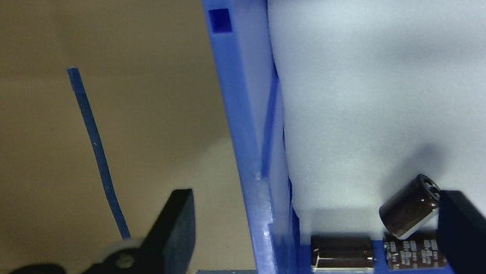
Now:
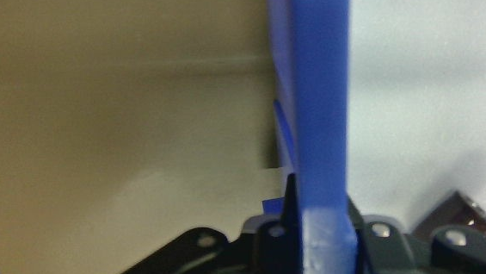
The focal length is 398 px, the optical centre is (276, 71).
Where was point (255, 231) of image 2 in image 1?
on the gripper
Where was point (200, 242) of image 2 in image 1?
on the gripper
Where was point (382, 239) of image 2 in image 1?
on the gripper
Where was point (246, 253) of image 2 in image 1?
on the gripper
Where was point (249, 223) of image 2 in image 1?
on the gripper
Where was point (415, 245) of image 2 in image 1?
on the gripper
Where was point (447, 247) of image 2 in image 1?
on the gripper
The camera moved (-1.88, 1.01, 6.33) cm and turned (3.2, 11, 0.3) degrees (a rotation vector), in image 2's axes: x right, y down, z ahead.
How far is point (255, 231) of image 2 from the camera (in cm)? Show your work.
In image 1: it moves with the camera, so can't triangulate
Depth by eye ~ 11.4 cm
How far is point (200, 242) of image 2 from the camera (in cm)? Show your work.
In image 1: it moves with the camera, so can't triangulate
Depth by eye ~ 10.7 cm
